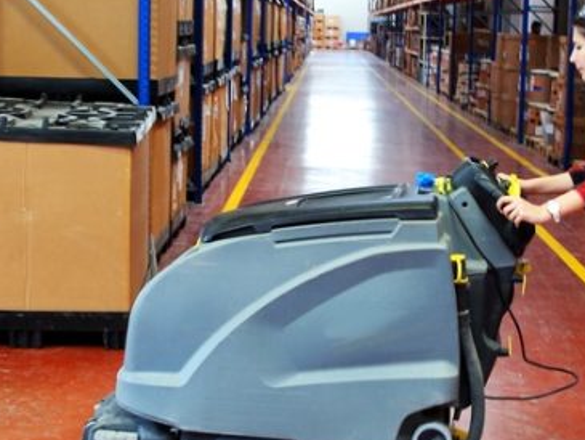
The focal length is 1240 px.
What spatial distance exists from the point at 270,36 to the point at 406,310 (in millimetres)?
17448

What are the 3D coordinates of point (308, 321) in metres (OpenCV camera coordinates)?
(0.05, 0.29, 3.59)

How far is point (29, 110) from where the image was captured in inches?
255

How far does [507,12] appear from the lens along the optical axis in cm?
2307

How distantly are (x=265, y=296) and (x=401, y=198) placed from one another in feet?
1.65

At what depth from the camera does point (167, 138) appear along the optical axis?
7918 millimetres

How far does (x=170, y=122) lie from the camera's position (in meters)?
8.12

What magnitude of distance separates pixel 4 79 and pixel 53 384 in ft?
8.16

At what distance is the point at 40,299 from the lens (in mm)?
5895

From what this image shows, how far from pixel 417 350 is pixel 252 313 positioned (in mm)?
488

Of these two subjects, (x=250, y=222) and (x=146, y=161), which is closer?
(x=250, y=222)

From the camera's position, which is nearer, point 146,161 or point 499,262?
point 499,262

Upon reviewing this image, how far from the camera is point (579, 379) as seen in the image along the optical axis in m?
5.73

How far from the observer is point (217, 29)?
11.8 m

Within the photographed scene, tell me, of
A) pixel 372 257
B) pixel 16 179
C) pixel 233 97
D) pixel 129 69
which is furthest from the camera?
pixel 233 97

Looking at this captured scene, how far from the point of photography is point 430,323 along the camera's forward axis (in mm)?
3544

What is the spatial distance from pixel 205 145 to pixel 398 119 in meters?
9.01

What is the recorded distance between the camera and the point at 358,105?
22.6m

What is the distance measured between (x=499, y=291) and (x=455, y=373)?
0.96 feet

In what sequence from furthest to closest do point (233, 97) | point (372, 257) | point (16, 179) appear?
point (233, 97) → point (16, 179) → point (372, 257)

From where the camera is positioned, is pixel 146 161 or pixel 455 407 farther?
pixel 146 161

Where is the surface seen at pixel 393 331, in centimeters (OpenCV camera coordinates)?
(29, 32, 356)

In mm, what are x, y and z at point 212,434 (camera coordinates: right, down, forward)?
(-237, 641, 3758)
